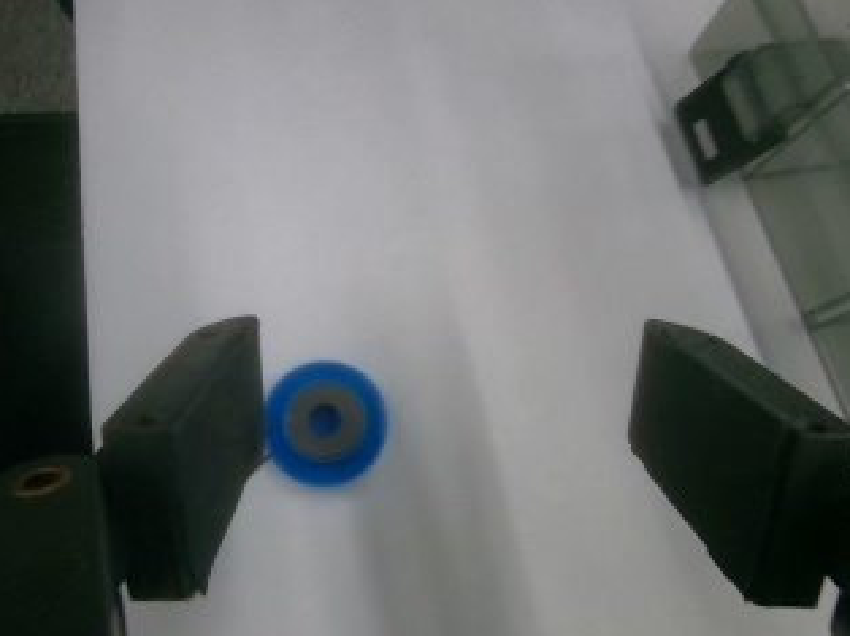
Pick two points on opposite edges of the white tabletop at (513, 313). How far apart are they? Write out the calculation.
True size ≈ 17.5 cm
Edge pixels: (90, 313), (743, 313)
Apparent size = 743 - 90 = 653 px
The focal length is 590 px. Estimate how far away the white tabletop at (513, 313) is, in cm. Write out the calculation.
Distance from the camera = focal length * true size / apparent size = 590 * 17.5 / 653 = 15.8 cm
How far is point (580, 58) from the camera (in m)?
0.188
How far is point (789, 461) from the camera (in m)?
0.065
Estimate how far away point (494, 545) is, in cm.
13.8
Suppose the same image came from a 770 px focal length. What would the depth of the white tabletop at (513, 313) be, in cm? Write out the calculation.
Distance from the camera = focal length * true size / apparent size = 770 * 17.5 / 653 = 20.6 cm
